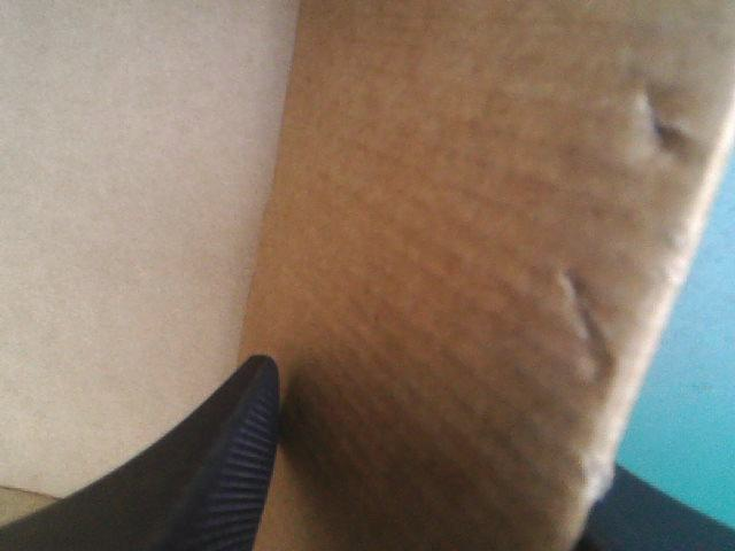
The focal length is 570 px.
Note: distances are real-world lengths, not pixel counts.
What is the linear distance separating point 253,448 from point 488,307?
5.2cm

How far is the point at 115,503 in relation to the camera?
67mm

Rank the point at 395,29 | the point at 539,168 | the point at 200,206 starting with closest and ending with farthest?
the point at 539,168 < the point at 395,29 < the point at 200,206

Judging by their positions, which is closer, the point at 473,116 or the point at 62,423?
the point at 473,116

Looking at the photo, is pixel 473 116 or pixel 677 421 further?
pixel 677 421

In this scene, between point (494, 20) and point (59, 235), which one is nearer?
point (494, 20)

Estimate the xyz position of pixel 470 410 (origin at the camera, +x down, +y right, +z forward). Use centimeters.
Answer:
(2.1, 1.3, 7.3)

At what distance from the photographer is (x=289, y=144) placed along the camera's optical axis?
14.3 centimetres

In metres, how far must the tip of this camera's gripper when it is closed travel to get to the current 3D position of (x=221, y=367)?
0.068

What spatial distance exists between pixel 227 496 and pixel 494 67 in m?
0.071

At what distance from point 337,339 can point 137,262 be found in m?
0.085

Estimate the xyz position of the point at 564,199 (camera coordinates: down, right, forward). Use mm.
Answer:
(-6, 22, 63)

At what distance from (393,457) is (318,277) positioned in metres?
0.042

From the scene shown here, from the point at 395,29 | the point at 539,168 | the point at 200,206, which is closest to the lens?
the point at 539,168

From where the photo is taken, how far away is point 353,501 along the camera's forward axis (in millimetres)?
97

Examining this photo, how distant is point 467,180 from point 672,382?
0.131 meters

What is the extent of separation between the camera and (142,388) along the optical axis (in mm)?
175

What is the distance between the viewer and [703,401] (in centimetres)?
17.2

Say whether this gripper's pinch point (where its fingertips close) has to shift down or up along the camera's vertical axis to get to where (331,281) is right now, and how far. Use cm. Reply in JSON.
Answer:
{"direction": "up", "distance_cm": 2.6}

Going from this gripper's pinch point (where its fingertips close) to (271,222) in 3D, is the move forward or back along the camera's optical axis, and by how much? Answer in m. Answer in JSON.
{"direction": "forward", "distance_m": 0.029}

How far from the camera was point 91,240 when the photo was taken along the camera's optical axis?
0.164m

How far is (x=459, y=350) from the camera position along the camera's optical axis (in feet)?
0.247

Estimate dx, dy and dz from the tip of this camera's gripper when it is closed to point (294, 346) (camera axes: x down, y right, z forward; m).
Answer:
(-0.011, -0.017, 0.003)

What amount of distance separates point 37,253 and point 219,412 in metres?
0.106

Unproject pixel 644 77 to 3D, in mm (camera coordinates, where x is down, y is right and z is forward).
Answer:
(-17, 28, 57)

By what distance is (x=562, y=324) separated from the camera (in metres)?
0.062

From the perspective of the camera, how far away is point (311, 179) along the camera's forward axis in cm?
12.6
